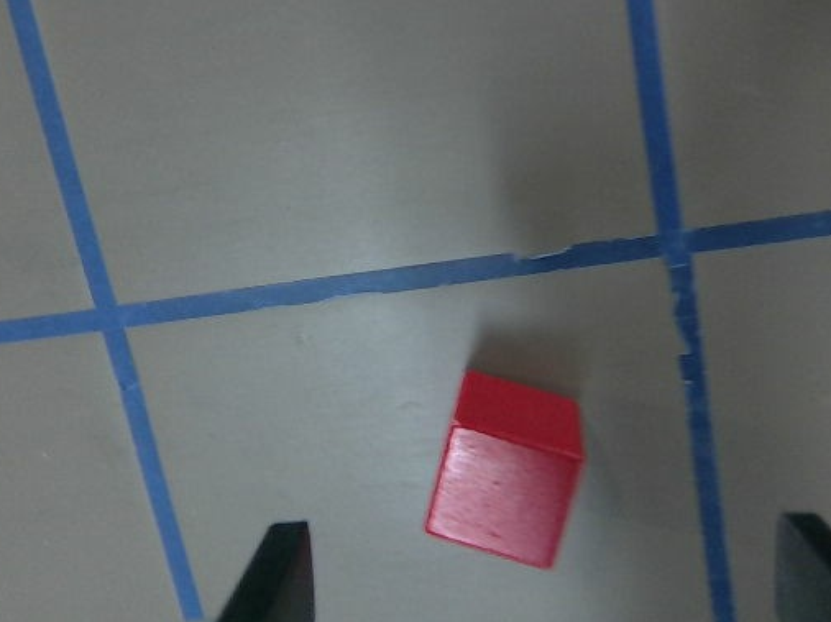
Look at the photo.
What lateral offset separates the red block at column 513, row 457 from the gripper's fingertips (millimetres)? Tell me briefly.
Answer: 2mm to the left, more or less.
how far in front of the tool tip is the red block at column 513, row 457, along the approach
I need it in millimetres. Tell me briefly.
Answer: That'd be 90mm.
